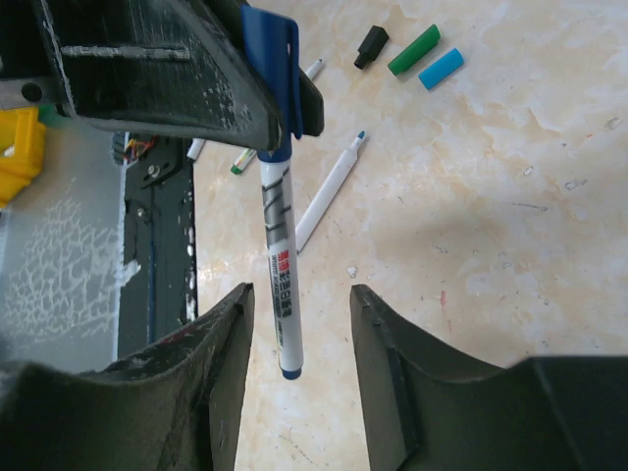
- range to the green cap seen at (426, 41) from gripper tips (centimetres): 22
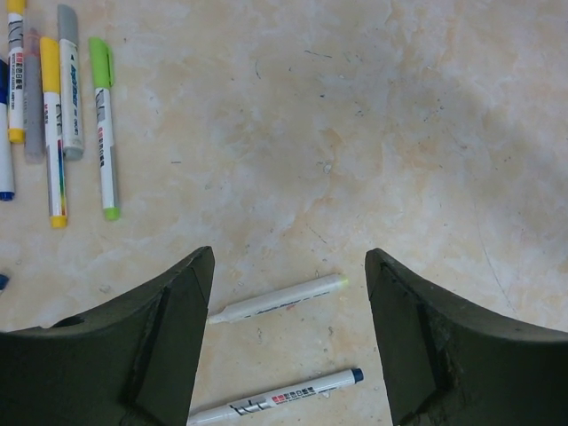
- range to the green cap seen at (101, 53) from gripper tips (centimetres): 23
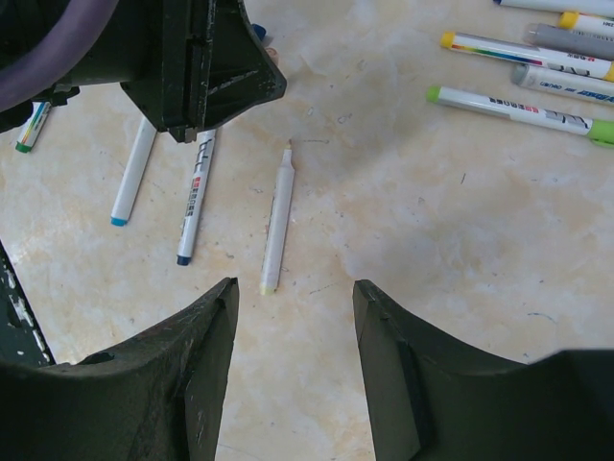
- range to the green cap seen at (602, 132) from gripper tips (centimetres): 21
